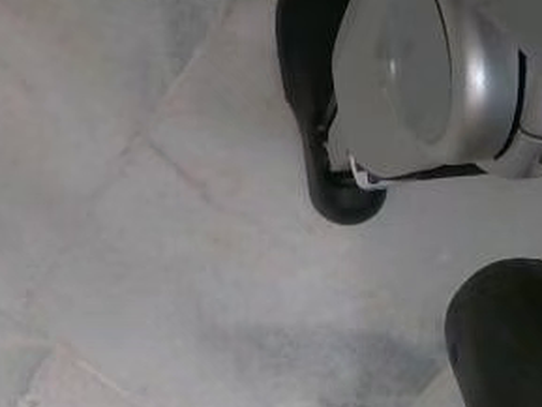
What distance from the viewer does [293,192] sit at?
1.990ft

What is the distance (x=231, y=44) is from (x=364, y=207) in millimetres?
158

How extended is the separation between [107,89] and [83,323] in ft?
0.634

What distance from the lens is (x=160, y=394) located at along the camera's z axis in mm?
629

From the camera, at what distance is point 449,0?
0.242 meters

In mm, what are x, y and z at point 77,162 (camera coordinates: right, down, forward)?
(-154, -33, 590)

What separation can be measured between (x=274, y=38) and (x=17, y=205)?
0.239 m

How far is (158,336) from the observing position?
2.035 ft

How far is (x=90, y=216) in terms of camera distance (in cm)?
59.8

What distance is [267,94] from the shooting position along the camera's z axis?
59.1 centimetres

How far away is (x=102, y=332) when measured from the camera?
0.616 m

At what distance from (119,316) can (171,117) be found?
169 mm

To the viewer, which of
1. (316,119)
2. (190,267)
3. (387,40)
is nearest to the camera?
(387,40)

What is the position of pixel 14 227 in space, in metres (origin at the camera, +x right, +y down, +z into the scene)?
(-0.209, 0.019, 0.594)

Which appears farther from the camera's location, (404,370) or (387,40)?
(404,370)

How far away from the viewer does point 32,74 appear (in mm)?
575

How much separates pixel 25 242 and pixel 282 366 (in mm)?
236

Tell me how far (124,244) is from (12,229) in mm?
93

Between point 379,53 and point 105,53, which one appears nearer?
point 379,53

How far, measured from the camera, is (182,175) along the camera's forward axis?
0.598 meters

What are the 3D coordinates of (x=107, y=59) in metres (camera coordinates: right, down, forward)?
(-0.126, -0.111, 0.578)

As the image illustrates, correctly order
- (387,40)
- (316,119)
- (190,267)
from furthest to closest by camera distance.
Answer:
(190,267) > (316,119) > (387,40)

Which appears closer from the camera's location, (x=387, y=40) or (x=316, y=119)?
(x=387, y=40)
